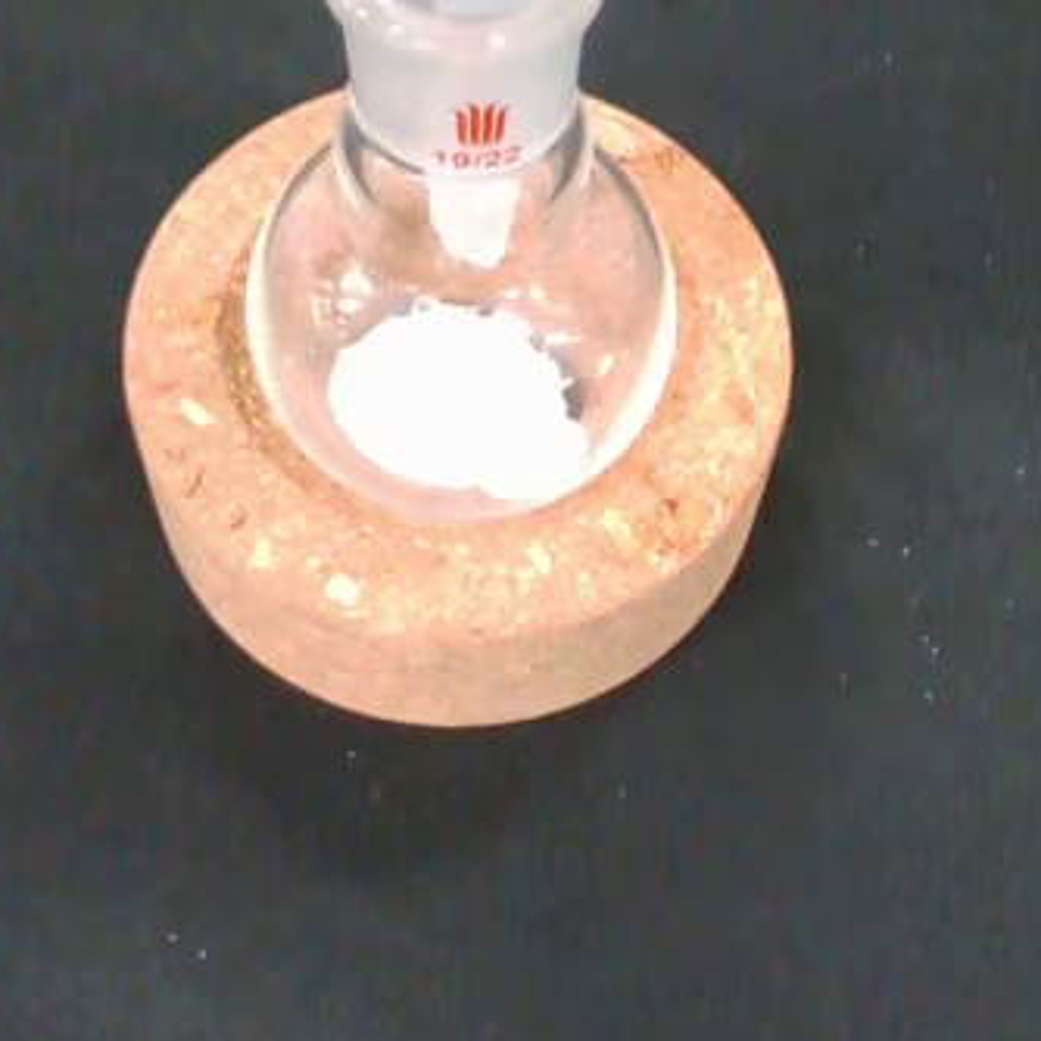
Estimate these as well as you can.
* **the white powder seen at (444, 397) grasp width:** 3 centimetres
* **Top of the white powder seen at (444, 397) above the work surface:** 5 centimetres
